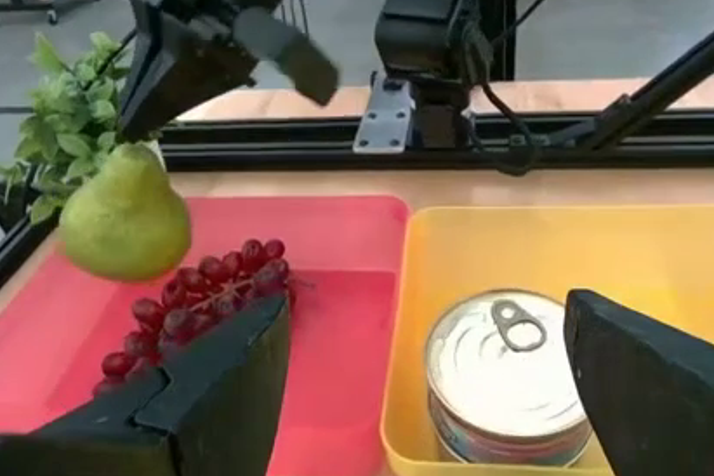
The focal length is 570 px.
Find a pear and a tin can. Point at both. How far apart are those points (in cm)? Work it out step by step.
Pear: pixel (122, 218), depth ≈ 33.6 cm
Tin can: pixel (508, 417), depth ≈ 24.7 cm
Offset across the image ≈ 22.7 cm
Depth offset = 33.6 − 24.7 = 8.9 cm
Total distance = √(offset across the image² + depth offset²) = √(22.7² + 8.9²) = 24.4 cm
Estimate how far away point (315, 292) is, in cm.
43.4
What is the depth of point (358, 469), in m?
0.301
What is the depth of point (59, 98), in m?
0.431
